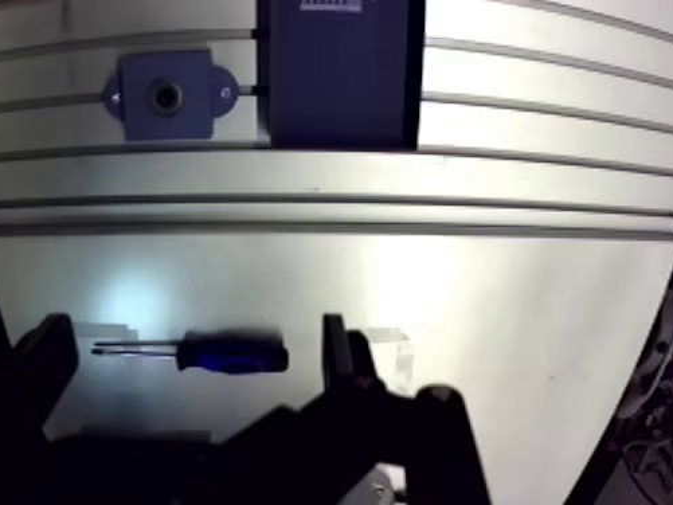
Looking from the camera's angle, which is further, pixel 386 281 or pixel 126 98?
pixel 386 281

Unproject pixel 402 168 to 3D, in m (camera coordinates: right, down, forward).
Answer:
(0.061, -0.077, 0.471)

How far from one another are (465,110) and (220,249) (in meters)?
0.26

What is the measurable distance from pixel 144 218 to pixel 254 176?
0.11 m

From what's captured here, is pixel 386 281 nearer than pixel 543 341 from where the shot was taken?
Yes

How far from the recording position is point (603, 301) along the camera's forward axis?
0.55 meters

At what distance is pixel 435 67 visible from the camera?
0.43 m

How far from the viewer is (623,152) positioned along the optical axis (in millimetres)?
484

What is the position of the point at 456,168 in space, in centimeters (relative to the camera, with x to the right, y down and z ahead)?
(11.4, -7.9, 47.6)

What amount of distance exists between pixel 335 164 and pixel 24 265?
0.33 metres

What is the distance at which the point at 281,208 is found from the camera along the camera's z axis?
0.48 meters

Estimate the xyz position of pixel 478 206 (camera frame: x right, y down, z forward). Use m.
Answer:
(0.142, -0.046, 0.498)

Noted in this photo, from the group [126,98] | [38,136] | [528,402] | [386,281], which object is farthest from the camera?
[528,402]

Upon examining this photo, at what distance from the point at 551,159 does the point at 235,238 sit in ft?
1.06

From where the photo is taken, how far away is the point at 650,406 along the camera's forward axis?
191.8 centimetres

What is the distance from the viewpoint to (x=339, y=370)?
0.13 metres

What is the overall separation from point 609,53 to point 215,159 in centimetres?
39.9

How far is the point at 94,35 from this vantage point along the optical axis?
382mm

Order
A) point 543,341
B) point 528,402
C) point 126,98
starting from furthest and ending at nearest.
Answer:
1. point 528,402
2. point 543,341
3. point 126,98

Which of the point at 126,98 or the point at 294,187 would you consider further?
the point at 294,187

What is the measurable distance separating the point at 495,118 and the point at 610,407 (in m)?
0.46

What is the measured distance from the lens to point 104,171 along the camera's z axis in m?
0.44

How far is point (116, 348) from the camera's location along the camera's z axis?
0.51 m
